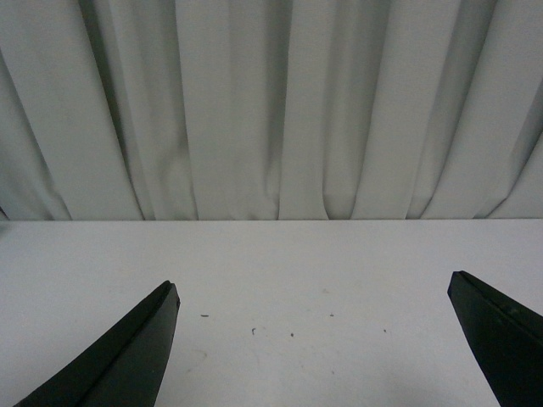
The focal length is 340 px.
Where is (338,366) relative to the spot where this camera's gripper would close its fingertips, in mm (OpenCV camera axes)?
(61, 144, 251)

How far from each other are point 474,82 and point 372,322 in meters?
0.330

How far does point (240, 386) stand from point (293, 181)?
28.2 cm

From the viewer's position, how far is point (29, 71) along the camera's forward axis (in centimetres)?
41.8

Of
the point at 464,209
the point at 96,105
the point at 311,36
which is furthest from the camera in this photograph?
the point at 464,209

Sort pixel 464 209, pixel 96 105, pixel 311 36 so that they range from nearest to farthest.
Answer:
pixel 311 36, pixel 96 105, pixel 464 209

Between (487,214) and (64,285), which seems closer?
(64,285)

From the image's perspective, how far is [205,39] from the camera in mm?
384

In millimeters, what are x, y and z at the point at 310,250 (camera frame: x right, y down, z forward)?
(59, 66, 522)

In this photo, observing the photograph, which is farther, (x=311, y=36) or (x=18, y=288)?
(x=18, y=288)

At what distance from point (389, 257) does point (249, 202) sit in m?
0.231

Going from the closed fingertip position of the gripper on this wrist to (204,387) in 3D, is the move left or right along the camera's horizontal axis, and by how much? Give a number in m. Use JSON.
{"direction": "left", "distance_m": 0.074}

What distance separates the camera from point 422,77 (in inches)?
15.81

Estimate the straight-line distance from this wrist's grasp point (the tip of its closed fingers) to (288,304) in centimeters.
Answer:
34.1

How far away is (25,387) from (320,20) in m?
0.489

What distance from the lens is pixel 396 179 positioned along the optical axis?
19.56 inches

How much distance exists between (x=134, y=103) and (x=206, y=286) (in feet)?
0.848

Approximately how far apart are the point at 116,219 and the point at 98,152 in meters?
0.129

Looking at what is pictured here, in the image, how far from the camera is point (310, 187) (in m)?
0.512

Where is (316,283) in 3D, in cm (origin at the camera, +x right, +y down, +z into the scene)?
(6.1, 10.3, 45.9)

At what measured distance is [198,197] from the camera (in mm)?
530

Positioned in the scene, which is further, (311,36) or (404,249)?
(404,249)

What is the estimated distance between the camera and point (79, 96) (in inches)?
17.27

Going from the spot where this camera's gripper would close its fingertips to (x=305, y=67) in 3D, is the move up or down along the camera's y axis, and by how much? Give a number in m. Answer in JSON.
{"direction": "up", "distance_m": 0.188}

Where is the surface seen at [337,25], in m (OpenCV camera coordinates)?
(0.075, -0.207, 0.382)

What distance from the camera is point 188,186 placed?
526mm

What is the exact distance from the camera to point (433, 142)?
1.541 feet
